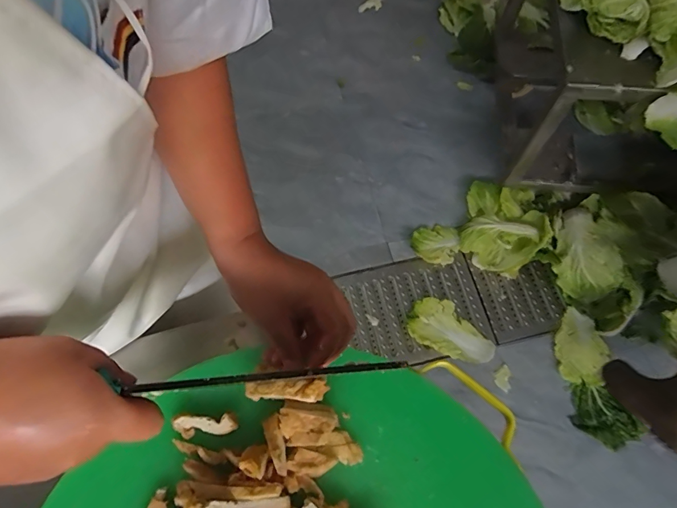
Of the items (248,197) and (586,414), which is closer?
(248,197)

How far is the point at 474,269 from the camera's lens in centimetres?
132.2

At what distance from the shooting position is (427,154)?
5.270ft

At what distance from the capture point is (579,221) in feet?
4.16

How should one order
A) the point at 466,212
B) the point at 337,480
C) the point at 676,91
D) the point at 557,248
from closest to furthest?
the point at 337,480 < the point at 676,91 < the point at 557,248 < the point at 466,212

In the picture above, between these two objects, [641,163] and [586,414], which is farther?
[641,163]

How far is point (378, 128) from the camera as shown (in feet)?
5.32

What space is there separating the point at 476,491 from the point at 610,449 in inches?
44.62

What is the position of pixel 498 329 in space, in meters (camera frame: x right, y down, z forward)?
(0.471, 0.221, 1.239)

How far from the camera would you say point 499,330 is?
1.24m

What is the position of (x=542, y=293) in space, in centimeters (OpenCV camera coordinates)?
(61.0, 11.8, 126.0)

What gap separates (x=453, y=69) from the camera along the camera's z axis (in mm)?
1734

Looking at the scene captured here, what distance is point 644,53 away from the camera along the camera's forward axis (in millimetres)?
858

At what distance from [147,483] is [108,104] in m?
0.29

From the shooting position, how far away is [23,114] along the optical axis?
0.488ft

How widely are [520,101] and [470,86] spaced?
0.24m

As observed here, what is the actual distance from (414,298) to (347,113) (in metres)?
0.82

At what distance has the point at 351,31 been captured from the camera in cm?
187.7

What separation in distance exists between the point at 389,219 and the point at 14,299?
1252 millimetres

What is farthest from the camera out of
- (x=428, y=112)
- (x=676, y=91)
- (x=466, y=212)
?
(x=428, y=112)

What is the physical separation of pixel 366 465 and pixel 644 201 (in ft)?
5.40

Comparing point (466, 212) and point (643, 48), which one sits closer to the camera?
point (643, 48)

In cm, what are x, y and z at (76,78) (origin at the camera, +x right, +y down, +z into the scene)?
(-9.7, -6.5, 15.6)
